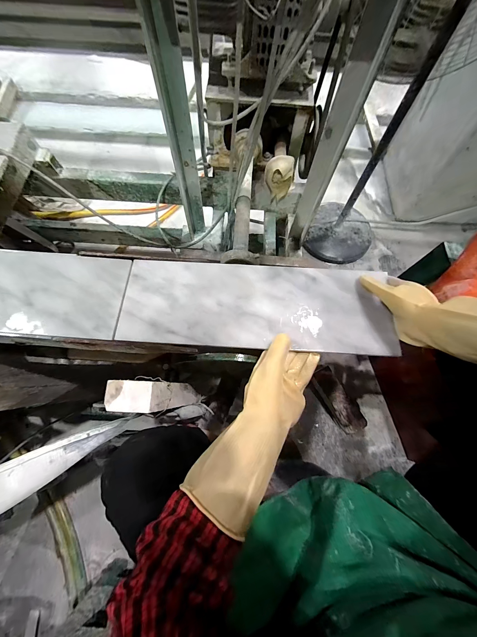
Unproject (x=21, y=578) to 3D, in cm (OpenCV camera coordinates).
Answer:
(-71.8, 86.1, 81.9)

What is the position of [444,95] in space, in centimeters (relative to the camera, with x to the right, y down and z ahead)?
(94.2, -102.0, 113.0)

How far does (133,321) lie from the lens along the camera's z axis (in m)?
0.41

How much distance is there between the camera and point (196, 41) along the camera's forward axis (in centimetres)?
46.4

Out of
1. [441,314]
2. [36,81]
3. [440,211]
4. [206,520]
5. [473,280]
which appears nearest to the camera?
[206,520]

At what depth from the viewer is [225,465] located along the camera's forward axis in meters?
0.28

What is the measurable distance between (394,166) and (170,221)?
53.71 inches

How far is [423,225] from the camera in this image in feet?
4.71

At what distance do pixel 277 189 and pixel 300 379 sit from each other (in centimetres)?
65.2

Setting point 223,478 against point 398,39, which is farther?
point 398,39

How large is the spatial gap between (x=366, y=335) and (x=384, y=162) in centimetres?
167.4

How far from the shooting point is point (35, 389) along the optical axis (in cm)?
58.8

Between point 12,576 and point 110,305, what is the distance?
110.1cm

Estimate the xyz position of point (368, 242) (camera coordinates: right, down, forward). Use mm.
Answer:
(732, -427, 1395)

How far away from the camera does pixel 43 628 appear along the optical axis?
0.78 meters

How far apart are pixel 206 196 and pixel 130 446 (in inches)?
34.27

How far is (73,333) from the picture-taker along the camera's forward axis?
1.321ft

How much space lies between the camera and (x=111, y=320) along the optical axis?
414 mm

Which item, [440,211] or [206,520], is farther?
[440,211]

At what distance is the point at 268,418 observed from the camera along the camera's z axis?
0.31 m

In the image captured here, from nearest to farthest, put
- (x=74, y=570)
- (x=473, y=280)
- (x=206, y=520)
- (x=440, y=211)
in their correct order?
1. (x=206, y=520)
2. (x=473, y=280)
3. (x=74, y=570)
4. (x=440, y=211)

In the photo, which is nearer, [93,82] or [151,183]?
[151,183]

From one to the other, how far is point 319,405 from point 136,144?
1.79m
